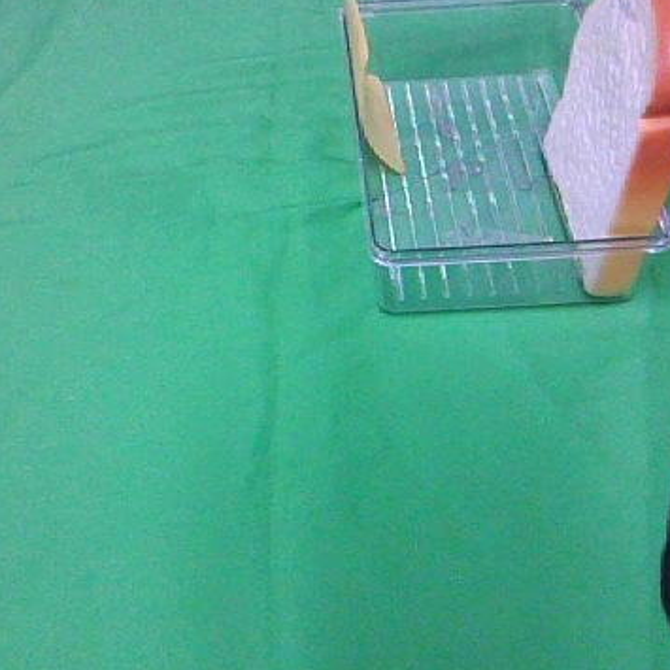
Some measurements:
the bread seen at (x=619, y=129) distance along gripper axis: 286 mm.
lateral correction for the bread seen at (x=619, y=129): Right.
